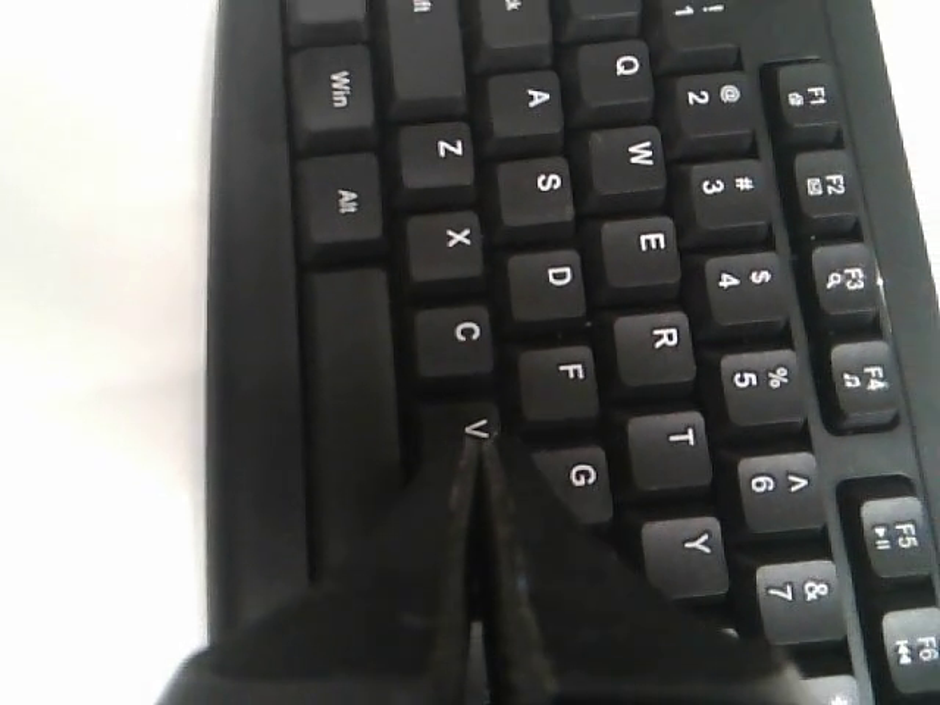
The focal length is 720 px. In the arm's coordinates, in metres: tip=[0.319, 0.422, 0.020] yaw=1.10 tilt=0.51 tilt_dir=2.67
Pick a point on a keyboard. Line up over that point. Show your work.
Keyboard: at (605, 231)
Spot straight below the gripper: (475, 518)
Gap right in the picture ≈ 0.025 m
Gap up in the picture ≈ 0.055 m
Picture right, in the arm's axes = (cos(yaw), sin(yaw)) = (cos(1.10), sin(1.10)) = (0.454, 0.891)
Picture up, in the arm's axes = (-sin(yaw), cos(yaw)) = (-0.891, 0.454)
Move = gap right × picture right + gap up × picture up = 0.025 × (0.454, 0.891) + 0.055 × (-0.891, 0.454) = (-0.038, 0.047) m
Target = tip + move = (0.319, 0.422) + (-0.038, 0.047) = (0.281, 0.469) m
Length of the move = √((-0.038)² + 0.047²) = 0.060 m
Lined up to begin with (within 0.02 m)? 0.060 ≥ 0.02, so no
